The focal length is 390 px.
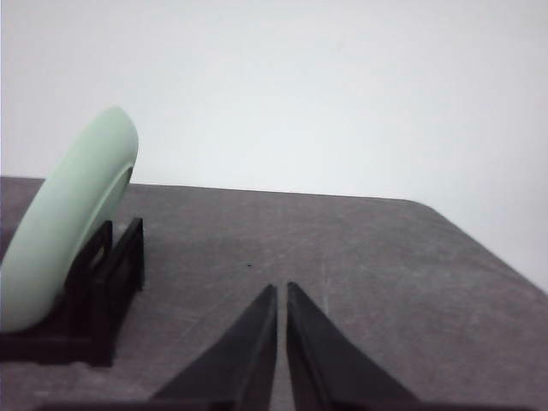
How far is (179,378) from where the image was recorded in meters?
0.074

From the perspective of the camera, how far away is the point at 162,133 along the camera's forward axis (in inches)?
27.13

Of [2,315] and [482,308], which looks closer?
[2,315]

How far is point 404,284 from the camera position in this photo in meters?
0.482

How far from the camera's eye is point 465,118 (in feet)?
2.421

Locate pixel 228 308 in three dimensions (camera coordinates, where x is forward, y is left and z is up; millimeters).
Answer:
(392, 54, -106)

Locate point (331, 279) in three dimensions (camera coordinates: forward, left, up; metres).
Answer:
(0.471, -0.061, -0.092)

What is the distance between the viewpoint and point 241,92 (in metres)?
0.680

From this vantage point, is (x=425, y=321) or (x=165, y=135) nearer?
(x=425, y=321)

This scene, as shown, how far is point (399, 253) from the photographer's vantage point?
567 millimetres

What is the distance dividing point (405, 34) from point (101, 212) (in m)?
0.601

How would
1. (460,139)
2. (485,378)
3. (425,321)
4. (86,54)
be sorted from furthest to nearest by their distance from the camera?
1. (460,139)
2. (86,54)
3. (425,321)
4. (485,378)

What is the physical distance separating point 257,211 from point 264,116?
179mm

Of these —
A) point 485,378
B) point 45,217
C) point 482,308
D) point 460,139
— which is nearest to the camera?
point 45,217

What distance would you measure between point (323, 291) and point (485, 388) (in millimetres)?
178

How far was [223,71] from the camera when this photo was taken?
0.665 meters

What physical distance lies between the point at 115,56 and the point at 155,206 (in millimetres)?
256

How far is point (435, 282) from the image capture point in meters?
0.496

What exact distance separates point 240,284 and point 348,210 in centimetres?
33.8

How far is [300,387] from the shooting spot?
0.094 metres

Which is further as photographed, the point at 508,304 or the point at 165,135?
the point at 165,135

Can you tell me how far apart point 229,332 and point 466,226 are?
828 mm

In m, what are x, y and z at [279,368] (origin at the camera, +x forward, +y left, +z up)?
(0.323, 0.002, -0.137)
